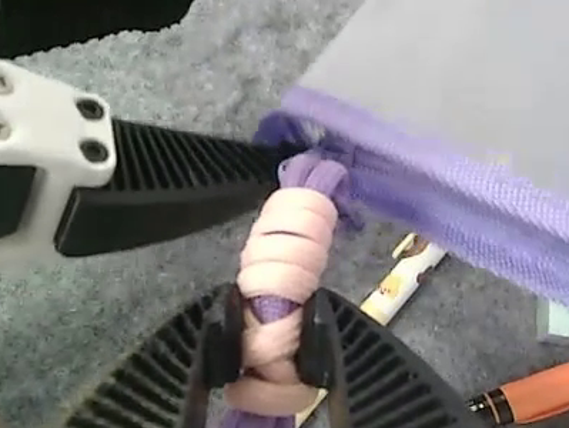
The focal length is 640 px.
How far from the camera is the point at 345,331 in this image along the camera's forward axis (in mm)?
113

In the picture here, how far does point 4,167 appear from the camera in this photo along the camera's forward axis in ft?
0.390

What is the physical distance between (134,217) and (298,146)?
52mm

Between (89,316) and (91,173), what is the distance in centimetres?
12.8

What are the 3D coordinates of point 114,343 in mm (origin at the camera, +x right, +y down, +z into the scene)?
(-61, 46, 236)

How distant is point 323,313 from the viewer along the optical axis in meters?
0.119

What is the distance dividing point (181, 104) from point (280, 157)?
0.389 feet

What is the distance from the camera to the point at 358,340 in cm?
11.0

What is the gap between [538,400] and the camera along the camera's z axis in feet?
0.661

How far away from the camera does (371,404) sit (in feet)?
0.313

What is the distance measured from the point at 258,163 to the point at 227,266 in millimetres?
90

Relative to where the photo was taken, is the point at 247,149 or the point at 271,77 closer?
the point at 247,149

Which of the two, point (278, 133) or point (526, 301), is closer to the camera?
point (278, 133)

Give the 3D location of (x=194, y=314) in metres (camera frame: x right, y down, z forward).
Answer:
(-0.017, 0.019, 0.121)

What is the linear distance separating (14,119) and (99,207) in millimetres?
23

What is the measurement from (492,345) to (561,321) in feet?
0.083

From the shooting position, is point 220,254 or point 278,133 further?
point 220,254

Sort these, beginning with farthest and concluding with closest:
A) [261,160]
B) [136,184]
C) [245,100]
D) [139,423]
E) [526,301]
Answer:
[245,100] → [526,301] → [261,160] → [136,184] → [139,423]

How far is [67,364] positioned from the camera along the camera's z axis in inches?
9.25

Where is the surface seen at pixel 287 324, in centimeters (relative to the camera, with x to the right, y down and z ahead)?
(0.1, 2.1, 12.5)

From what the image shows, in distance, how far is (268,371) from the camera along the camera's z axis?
0.124 m

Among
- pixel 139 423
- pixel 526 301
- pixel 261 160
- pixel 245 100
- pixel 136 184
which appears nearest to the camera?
pixel 139 423

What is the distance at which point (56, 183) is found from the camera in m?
0.125
